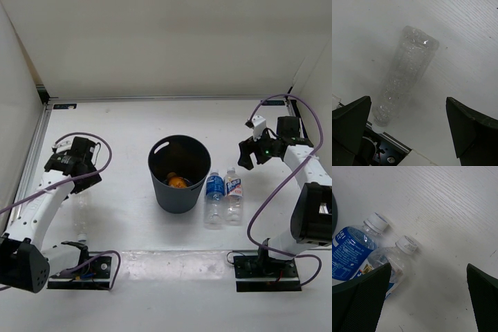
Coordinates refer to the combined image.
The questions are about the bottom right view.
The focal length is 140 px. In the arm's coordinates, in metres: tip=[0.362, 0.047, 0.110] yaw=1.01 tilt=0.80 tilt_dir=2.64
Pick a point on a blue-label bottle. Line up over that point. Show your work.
Blue-label bottle: pixel (347, 252)
Going straight down, the gripper lands at: (433, 255)
Gap right in the picture ≈ -0.122 m
Gap up in the picture ≈ 0.010 m
Picture right, in the arm's axes = (cos(yaw), sin(yaw)) = (cos(1.01), sin(1.01)) = (0.532, 0.847)
Picture up, in the arm's axes = (-sin(yaw), cos(yaw)) = (-0.847, 0.532)
Move = gap right × picture right + gap up × picture up = -0.122 × (0.532, 0.847) + 0.010 × (-0.847, 0.532) = (-0.073, -0.098) m
New position = tip + move = (0.362, 0.047) + (-0.073, -0.098) = (0.289, -0.051) m
Distance to move = √((-0.073)² + (-0.098)²) = 0.122 m
Lined up already (within 0.02 m)? 0.122 ≥ 0.02, so no
